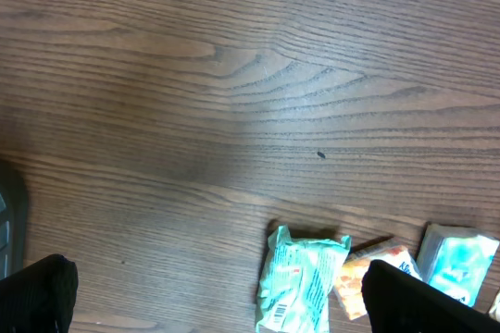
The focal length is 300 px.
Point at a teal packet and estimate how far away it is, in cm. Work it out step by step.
Pixel: (303, 260)
Opposite edges: (261, 277), (330, 288)
Size in the image = √((330 − 261)² + (288 − 277)²) = 70 px
Physical size ≈ 6.4 cm
Distance from the camera = focal length × physical size / size in the image = 300 × 6.4 / 70 = 27.4 cm
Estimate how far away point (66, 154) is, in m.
0.277
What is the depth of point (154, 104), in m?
0.265
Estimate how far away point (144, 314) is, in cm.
31.8
